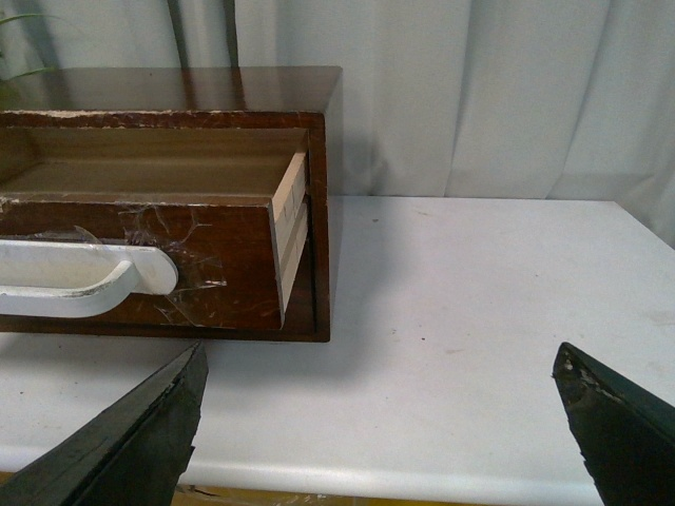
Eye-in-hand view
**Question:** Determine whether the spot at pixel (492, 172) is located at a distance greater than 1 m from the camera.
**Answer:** No.

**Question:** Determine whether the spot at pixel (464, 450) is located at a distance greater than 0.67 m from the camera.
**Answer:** No.

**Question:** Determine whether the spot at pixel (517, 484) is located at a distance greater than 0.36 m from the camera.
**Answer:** No.

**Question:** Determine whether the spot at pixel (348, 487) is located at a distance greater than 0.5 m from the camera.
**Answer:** No.

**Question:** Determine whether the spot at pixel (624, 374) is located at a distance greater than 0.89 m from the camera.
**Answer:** No.

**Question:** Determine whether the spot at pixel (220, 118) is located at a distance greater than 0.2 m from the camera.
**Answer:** Yes.

